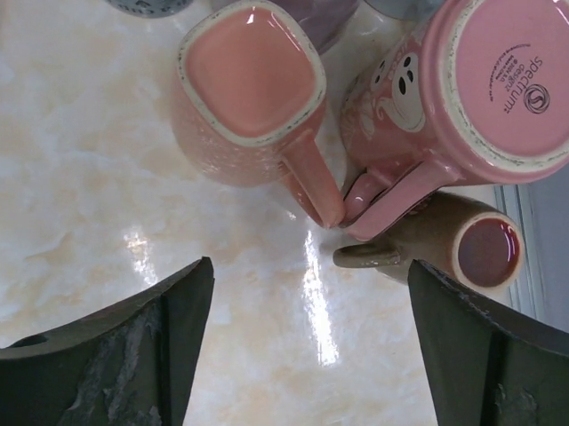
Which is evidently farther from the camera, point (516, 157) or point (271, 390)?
point (271, 390)

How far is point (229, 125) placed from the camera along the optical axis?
0.143 metres

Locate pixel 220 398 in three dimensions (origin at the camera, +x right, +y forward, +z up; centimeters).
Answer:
(-4.1, 25.1, -12.0)

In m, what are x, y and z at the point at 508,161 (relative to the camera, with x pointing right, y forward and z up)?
(0.089, 0.143, 0.021)

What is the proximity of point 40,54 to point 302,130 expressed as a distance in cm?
17.1

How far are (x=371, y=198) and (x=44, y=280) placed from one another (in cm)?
19.9

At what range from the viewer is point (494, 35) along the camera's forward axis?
5.56 inches

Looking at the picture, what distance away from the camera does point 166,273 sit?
0.797ft

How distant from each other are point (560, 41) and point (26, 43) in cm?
26.8

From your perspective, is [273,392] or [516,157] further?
[273,392]

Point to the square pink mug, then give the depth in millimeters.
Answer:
(252, 90), 144 millimeters

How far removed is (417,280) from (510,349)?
0.214 feet

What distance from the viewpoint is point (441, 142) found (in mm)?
146

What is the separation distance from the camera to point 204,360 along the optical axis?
0.248m

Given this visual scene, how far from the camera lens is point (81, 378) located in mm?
69

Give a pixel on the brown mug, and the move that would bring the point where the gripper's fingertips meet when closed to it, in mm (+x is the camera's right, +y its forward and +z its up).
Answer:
(468, 248), offset (78, 28, 4)

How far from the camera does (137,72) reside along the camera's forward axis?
0.235 metres

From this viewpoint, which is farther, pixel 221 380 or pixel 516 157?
pixel 221 380

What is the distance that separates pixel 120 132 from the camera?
235mm
